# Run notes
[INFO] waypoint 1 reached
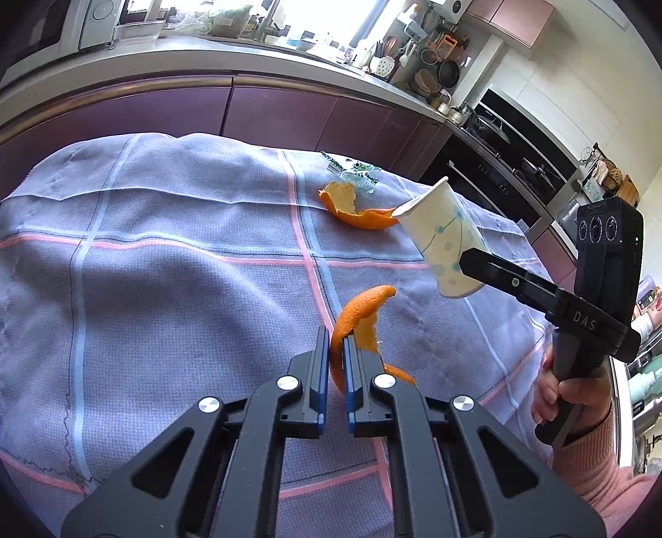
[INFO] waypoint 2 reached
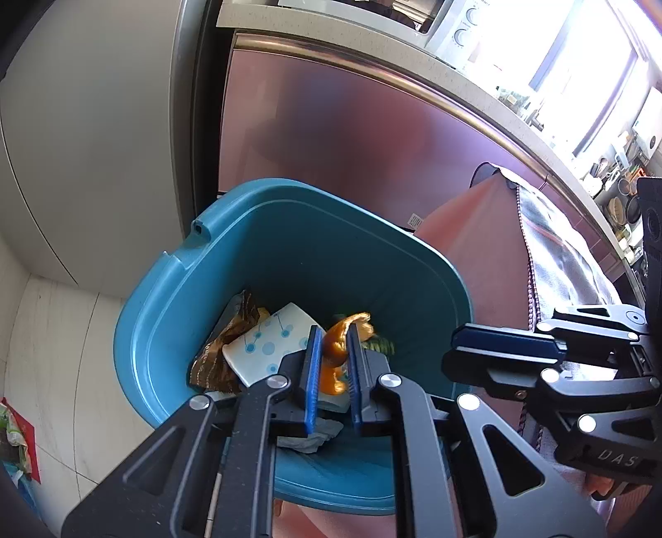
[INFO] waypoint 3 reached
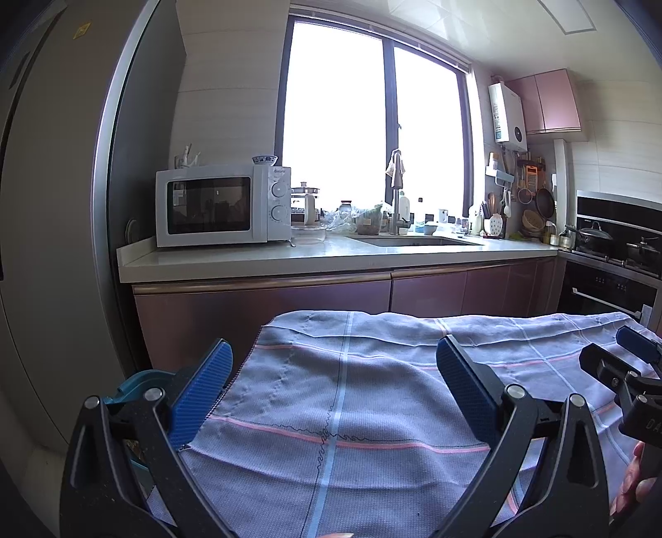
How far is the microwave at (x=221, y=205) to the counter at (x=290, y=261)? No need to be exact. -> 31 cm.
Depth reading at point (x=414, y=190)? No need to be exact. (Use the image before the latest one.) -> 50 cm.
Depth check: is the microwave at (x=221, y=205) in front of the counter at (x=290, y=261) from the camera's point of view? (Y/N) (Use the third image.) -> N.
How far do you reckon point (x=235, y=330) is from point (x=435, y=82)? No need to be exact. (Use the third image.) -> 204 cm.
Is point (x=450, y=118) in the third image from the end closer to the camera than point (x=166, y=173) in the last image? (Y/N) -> N.
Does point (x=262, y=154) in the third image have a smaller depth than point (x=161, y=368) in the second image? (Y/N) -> N.
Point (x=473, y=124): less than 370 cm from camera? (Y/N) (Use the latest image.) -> Y.
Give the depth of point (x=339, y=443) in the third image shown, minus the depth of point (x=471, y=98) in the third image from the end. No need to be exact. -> -125 cm.
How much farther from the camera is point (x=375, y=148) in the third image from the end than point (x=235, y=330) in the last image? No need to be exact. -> 40 cm.
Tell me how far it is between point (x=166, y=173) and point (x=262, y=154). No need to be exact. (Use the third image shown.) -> 53 cm.
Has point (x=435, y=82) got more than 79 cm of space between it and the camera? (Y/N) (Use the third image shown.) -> Y.
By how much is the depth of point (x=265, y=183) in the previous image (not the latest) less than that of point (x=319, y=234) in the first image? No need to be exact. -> 3 cm.
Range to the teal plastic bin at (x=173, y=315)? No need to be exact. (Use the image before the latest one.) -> 13 cm.
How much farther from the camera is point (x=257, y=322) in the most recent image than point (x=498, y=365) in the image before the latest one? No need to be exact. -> 54 cm.
